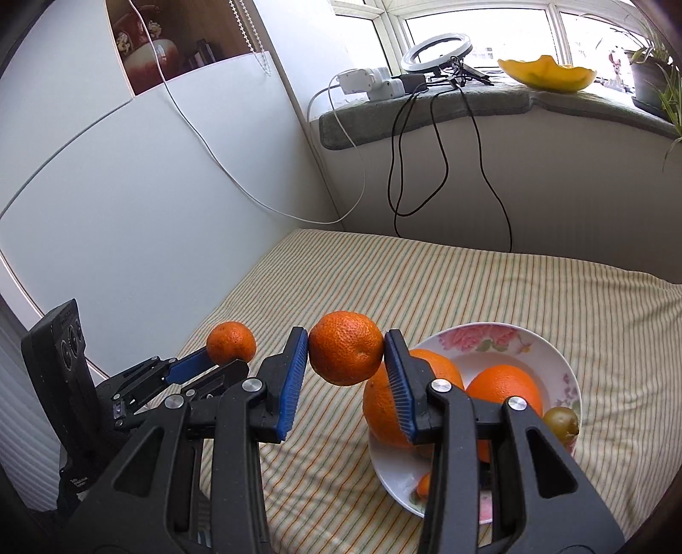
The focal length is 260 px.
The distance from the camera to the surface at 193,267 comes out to 396 mm.
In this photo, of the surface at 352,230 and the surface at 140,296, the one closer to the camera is the surface at 140,296.
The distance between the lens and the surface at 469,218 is 451 mm.
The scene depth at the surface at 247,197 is 460 mm.
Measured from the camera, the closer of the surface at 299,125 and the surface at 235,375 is the surface at 235,375.
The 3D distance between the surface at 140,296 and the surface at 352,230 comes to 496 mm.
